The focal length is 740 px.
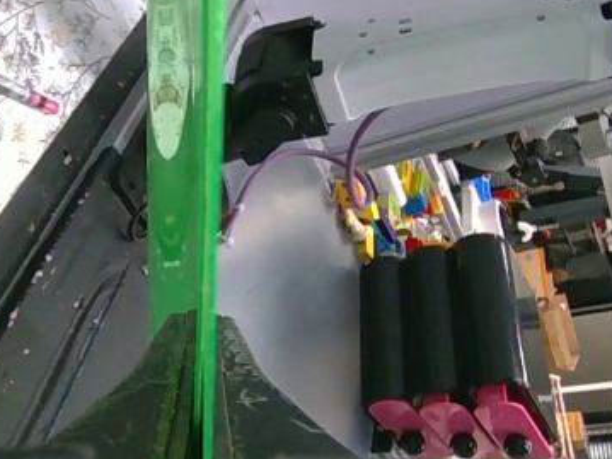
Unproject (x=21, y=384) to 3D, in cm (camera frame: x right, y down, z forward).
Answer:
(-16.6, 9.0, 40.8)

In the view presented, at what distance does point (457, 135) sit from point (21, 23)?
22.93 inches

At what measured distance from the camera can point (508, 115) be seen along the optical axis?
2.906ft

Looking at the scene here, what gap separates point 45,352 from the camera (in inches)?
16.97

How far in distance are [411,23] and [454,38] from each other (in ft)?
0.115

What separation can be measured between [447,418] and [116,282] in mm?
469

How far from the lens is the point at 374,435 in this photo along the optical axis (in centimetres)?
88.8

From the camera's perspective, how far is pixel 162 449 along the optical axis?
3.10 inches

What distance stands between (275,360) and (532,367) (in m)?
0.357

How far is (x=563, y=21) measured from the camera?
486 mm

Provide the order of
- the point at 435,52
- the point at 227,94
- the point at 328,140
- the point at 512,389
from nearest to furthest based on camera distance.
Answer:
1. the point at 435,52
2. the point at 227,94
3. the point at 512,389
4. the point at 328,140

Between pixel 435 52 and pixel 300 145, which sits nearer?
pixel 435 52

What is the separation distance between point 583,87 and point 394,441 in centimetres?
45.9

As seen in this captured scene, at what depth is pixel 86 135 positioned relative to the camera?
53.3cm

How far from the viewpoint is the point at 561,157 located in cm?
152.8

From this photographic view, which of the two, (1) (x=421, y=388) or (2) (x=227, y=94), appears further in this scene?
(1) (x=421, y=388)

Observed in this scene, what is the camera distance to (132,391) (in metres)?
0.096

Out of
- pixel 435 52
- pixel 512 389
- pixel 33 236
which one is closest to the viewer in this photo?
pixel 33 236

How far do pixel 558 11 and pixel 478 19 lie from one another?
0.049 metres

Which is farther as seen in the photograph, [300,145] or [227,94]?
[300,145]

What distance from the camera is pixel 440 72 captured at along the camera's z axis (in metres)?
0.520

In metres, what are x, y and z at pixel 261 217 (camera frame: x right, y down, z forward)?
(-0.047, -0.012, 0.750)

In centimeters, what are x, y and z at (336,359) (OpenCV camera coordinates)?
(3.2, 14.7, 84.4)
